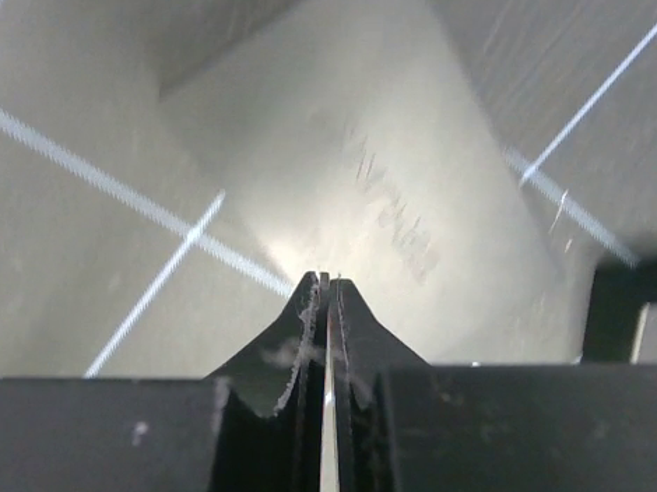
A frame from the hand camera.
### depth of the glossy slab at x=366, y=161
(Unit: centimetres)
Around 20.4 cm.

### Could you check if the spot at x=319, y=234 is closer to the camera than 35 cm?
Yep.

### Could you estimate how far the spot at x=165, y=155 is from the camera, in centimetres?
Around 21.7 cm.

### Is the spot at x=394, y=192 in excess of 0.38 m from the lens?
Nope.

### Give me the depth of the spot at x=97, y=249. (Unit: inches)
Around 9.0 in.

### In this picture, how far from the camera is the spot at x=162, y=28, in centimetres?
Around 19.6 cm.

